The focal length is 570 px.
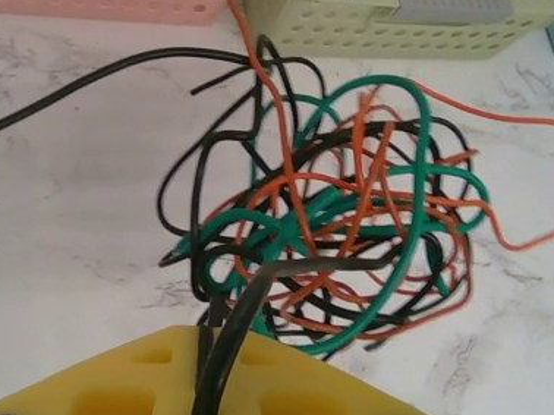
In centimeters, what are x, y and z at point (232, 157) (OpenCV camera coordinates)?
(-2.8, -3.1, 35.3)

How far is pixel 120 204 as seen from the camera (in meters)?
0.319

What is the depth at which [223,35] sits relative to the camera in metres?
0.378

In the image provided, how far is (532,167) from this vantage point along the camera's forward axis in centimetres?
43.6

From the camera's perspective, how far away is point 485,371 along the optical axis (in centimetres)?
37.0

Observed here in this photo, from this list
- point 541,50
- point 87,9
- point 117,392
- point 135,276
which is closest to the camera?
point 117,392

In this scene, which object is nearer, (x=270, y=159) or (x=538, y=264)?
(x=270, y=159)

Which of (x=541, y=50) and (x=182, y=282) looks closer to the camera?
(x=182, y=282)

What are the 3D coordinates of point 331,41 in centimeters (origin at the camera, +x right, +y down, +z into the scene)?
(3.5, -10.8, 37.4)

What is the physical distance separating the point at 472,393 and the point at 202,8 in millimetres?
286

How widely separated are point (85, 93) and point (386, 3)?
0.181m

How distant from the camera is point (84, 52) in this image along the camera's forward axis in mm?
339

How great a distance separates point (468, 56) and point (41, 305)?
0.345 m

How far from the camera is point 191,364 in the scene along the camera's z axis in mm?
78

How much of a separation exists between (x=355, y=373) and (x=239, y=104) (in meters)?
0.174

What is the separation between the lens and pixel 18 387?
0.894 feet

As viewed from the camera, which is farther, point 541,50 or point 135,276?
point 541,50

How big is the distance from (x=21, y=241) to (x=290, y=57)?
210 millimetres

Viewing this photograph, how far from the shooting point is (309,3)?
32.3cm

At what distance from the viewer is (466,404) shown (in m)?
0.359

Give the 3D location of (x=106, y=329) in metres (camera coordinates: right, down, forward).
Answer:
(-0.090, 0.064, 0.296)

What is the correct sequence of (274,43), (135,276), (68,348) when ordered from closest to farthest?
(68,348) → (135,276) → (274,43)
